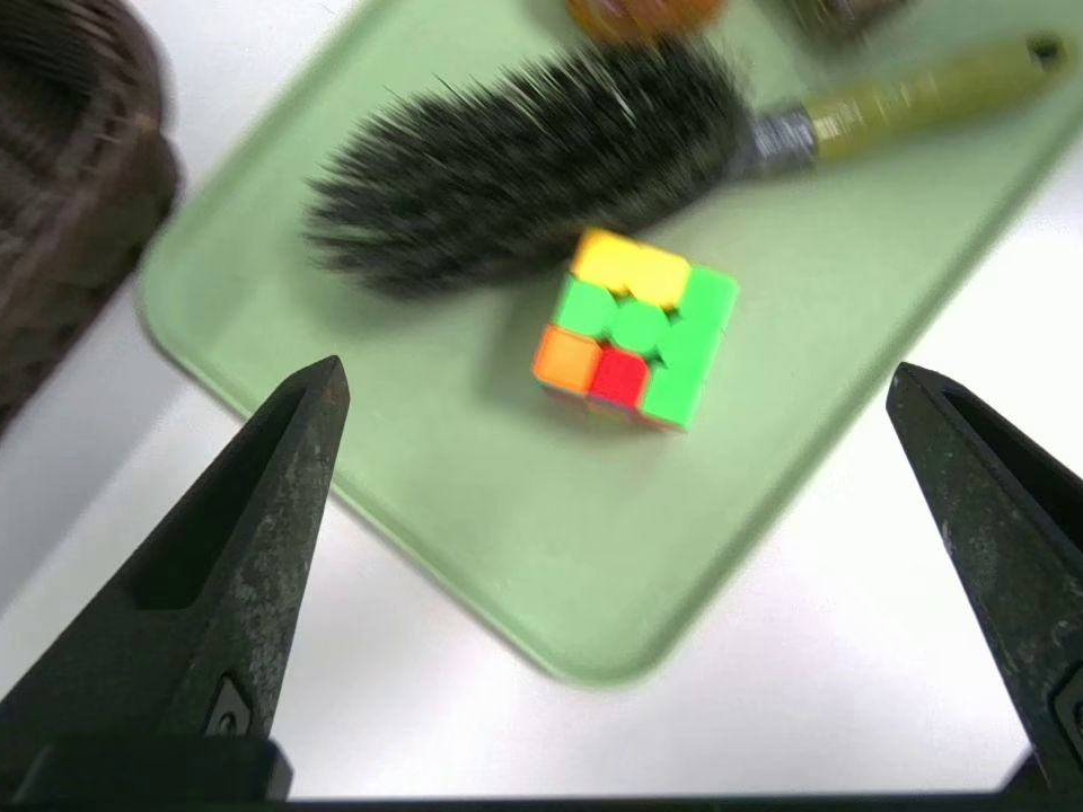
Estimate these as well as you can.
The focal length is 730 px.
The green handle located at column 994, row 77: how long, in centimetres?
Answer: approximately 10.8 centimetres
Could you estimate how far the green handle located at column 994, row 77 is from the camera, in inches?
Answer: approximately 11.0 inches
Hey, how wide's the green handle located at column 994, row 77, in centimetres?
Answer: approximately 2.2 centimetres
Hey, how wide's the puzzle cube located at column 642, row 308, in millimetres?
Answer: approximately 56 millimetres
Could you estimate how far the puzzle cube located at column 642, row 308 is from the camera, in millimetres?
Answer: approximately 248 millimetres
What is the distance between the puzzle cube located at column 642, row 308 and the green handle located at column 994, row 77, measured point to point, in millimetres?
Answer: approximately 173 millimetres
